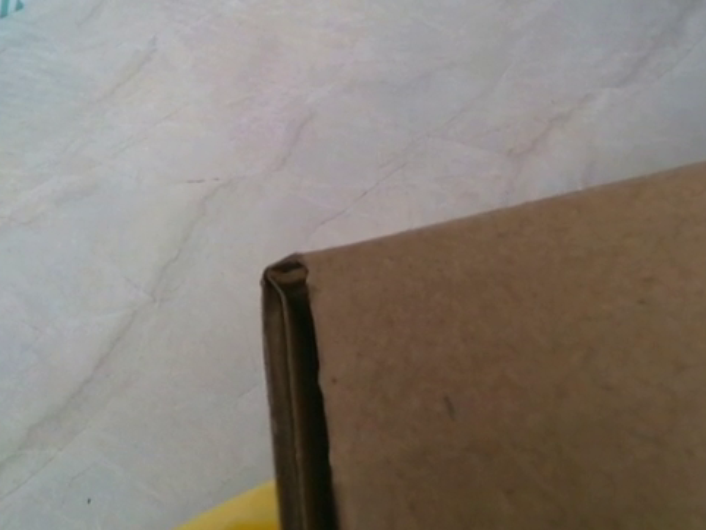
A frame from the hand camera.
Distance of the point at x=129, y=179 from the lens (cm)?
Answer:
30.1 cm.
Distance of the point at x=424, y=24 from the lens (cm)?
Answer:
32.5 cm.
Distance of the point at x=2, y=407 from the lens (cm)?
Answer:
23.9 cm.
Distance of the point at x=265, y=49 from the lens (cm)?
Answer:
34.0 cm.
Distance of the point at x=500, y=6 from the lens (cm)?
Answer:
31.9 cm.
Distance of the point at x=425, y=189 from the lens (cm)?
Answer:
25.8 cm.
